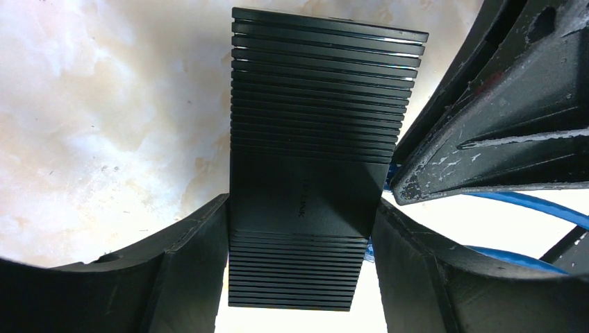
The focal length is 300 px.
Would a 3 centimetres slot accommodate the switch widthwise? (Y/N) N.
